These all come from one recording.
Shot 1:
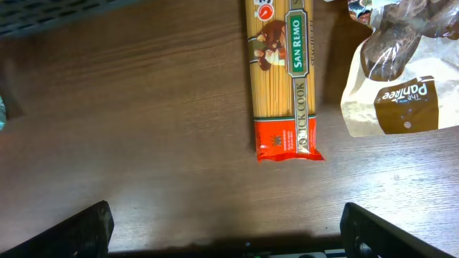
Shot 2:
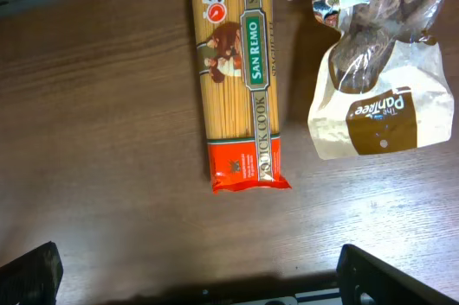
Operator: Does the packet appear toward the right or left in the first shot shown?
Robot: Right
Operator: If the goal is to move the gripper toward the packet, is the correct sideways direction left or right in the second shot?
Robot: Right
